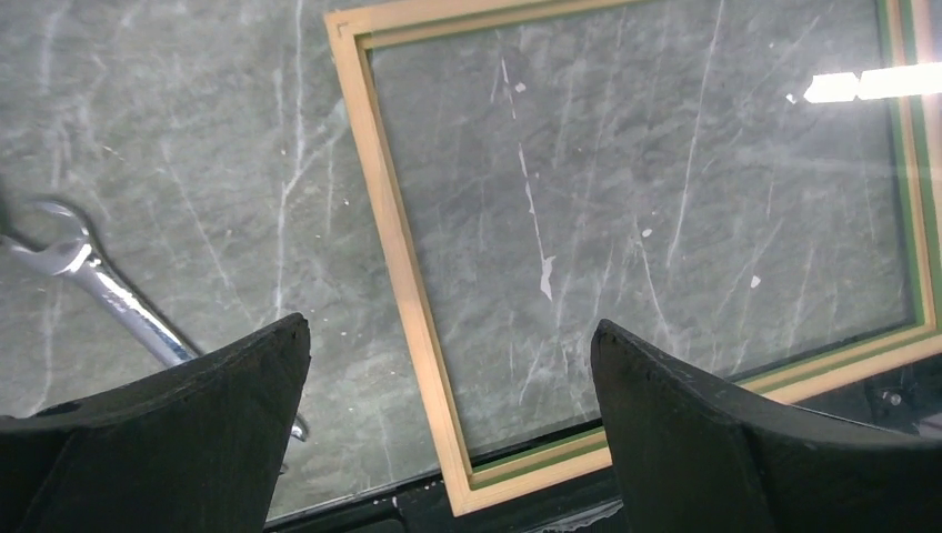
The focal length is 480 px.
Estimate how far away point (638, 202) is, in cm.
35.9
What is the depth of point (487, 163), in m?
0.334
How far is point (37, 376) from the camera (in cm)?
29.9
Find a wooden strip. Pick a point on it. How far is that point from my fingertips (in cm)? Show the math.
Where the fingertips would meet: at (450, 325), depth ~ 14.9 cm
Wooden strip: at (348, 54), depth ~ 28.9 cm
Ahead = object depth - fingertip depth = 28.9 - 14.9 = 14.0 cm
Right of the fingertips ~ -6.8 cm
Down from the fingertips ~ -14.7 cm
Total distance = sqrt(ahead**2 + right**2 + down**2) = sqrt(14.0**2 + (-6.8)**2 + (-14.7)**2) = 21.4 cm
